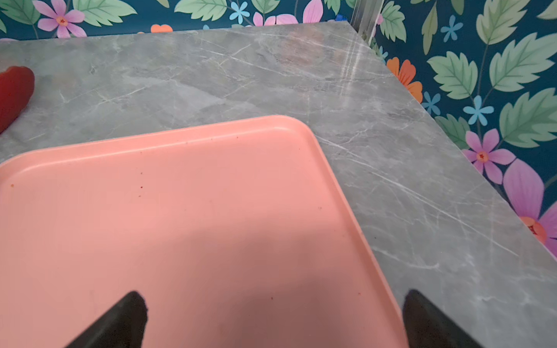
the spot at pixel (255, 232) depth from viewpoint: 8 inches.
farther from lens, the spot at pixel (93, 44) or the spot at pixel (99, 170): The spot at pixel (93, 44).
camera range to the pink tray located at (165, 213): 8 inches.
